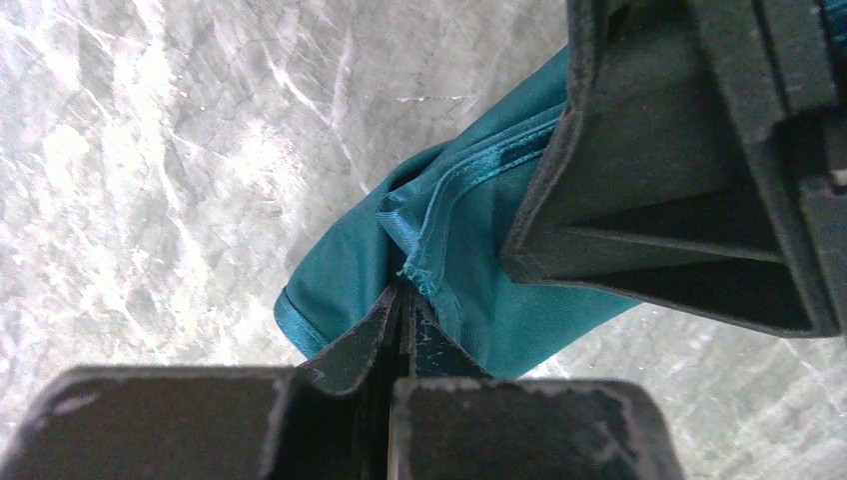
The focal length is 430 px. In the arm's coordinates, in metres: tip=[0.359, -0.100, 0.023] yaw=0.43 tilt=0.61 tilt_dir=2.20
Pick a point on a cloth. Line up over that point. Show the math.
Cloth: at (424, 230)
Going straight down, the gripper lands at: (411, 279)
Gap right in the image ≈ 0.009 m
Gap up in the image ≈ 0.027 m
Image right, in the arm's axes = (cos(yaw), sin(yaw)) = (cos(0.43), sin(0.43)) = (0.909, 0.417)
Image up, in the arm's axes = (-sin(yaw), cos(yaw)) = (-0.417, 0.909)
Move = gap right · image right + gap up · image up = 0.009 · (0.909, 0.417) + 0.027 · (-0.417, 0.909) = (-0.003, 0.028) m
New position = tip + move = (0.359, -0.100) + (-0.003, 0.028) = (0.356, -0.072) m
Length of the move = √((-0.003)² + 0.028²) = 0.028 m
Lined up already (within 0.02 m)? 0.028 ≥ 0.02, so no
